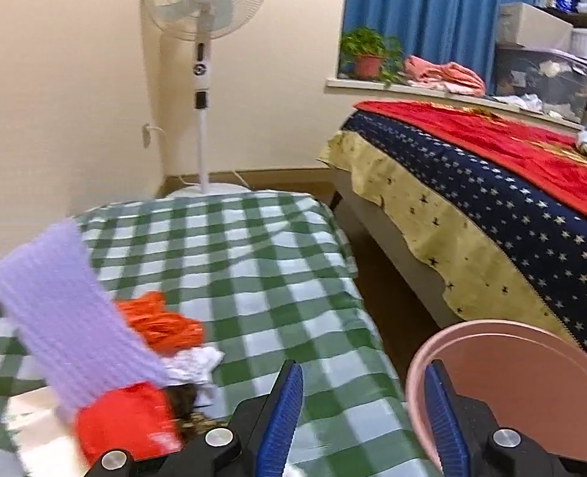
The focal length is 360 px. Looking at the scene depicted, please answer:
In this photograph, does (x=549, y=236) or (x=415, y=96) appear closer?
(x=549, y=236)

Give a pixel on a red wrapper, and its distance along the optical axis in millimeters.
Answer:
[122,424], 175 millimeters

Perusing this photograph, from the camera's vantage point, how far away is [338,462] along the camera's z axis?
0.670 feet

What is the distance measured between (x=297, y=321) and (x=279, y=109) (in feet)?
4.47

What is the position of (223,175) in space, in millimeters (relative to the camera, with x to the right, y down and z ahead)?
(-320, -284, 1602)

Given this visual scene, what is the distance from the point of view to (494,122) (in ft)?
3.03

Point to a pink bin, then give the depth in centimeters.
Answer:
(533,365), 33.3 centimeters

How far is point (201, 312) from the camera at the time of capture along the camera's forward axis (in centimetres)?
35.3

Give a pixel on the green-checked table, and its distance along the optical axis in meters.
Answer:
(247, 271), 0.408 meters

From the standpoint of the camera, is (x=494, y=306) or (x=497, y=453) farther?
(x=494, y=306)

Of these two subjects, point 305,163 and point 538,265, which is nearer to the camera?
point 538,265

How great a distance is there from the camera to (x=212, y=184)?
1.55 meters

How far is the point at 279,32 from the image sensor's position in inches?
54.08

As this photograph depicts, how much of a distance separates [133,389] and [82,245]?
0.10 m

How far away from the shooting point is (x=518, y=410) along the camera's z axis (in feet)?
1.14

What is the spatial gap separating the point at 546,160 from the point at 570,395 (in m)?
0.37

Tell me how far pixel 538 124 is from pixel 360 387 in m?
2.15

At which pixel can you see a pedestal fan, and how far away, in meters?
[203, 11], 1.062 meters

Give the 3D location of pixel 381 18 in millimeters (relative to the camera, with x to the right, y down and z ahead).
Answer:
(473, -1391, 1927)

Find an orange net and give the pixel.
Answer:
[161, 321]

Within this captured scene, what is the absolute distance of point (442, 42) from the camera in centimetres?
200.6

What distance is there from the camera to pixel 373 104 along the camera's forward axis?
3.523 ft

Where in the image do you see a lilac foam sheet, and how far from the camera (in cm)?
(64, 317), 20.7 cm
